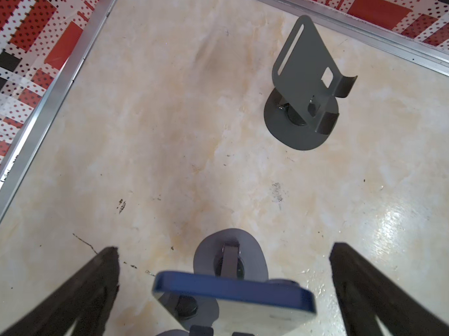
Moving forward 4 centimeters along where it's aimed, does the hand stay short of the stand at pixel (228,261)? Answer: yes
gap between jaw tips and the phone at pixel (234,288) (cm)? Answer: 1.0 centimeters
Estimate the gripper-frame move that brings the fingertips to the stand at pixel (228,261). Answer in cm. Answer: right 0.5 centimeters, down 11.9 centimeters, forward 8.4 centimeters
